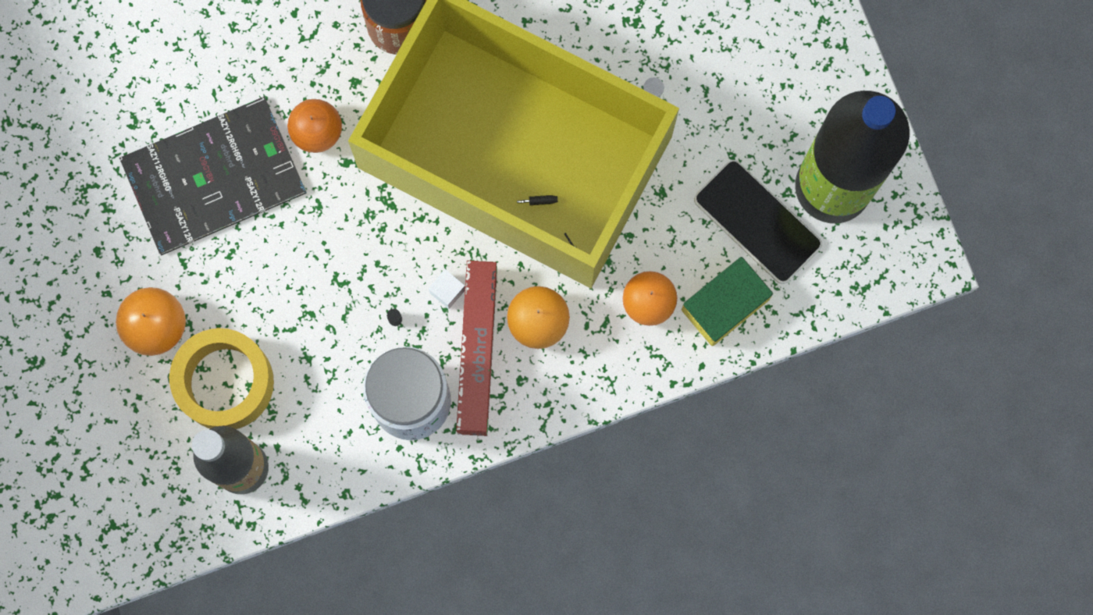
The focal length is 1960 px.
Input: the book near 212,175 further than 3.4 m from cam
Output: no
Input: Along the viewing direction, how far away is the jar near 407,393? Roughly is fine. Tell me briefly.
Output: Somewhere near 2.1 m.
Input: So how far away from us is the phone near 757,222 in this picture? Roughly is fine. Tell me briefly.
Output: Roughly 2.2 m from the viewpoint.
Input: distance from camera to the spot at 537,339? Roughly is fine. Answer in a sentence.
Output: It's 2.2 m away.
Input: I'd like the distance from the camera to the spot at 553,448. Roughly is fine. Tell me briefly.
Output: 3.1 m or so.
